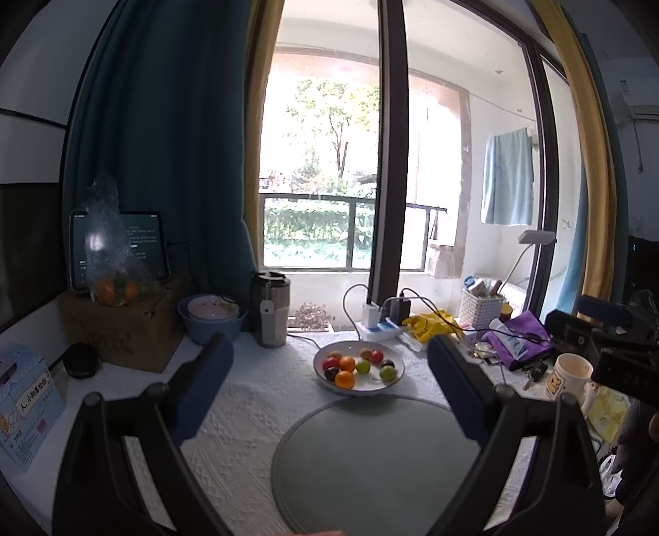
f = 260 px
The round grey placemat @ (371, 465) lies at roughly 26.3 centimeters from the camera.
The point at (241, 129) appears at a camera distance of 42.9 centimeters.
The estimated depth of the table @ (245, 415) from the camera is 34.1 centimeters.
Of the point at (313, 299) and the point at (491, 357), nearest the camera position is the point at (491, 357).
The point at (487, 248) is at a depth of 221.4 centimeters.
